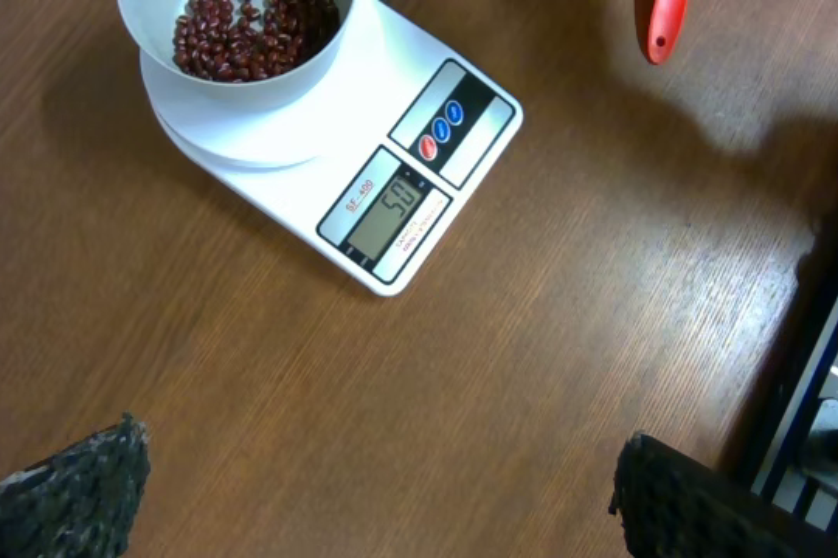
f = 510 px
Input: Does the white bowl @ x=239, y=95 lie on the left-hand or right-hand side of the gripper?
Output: left
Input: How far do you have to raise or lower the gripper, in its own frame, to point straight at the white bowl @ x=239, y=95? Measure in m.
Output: 0.045 m up
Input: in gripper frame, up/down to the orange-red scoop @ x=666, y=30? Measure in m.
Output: 0.076 m up
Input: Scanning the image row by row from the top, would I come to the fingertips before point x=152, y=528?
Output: yes
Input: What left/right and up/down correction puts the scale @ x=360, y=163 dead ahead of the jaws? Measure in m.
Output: 0.018 m to the left; 0.002 m up
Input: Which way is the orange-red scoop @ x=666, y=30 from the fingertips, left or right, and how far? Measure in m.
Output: 0.192 m to the right
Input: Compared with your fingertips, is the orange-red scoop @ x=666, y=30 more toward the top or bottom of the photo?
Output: top
